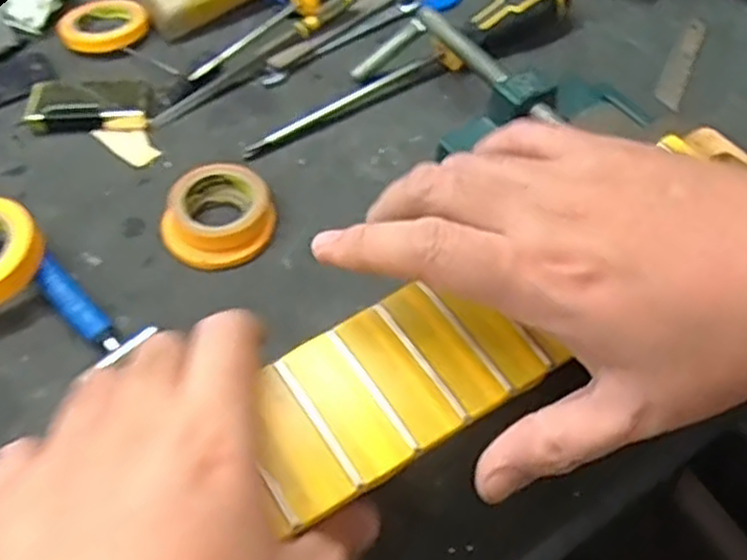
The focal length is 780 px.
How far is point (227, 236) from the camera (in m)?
0.41
